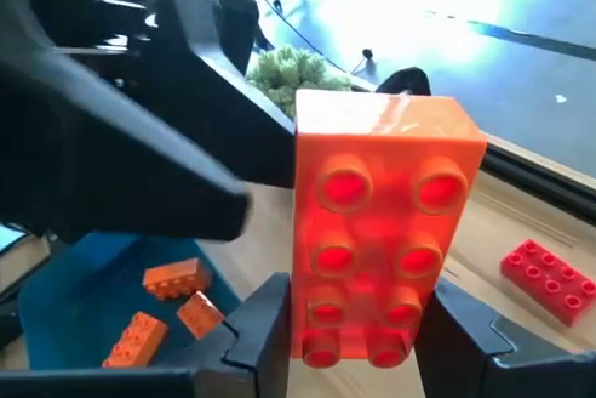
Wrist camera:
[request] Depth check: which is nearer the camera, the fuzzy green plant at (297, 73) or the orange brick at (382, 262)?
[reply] the orange brick
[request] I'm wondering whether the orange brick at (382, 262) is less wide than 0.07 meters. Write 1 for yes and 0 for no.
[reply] 1
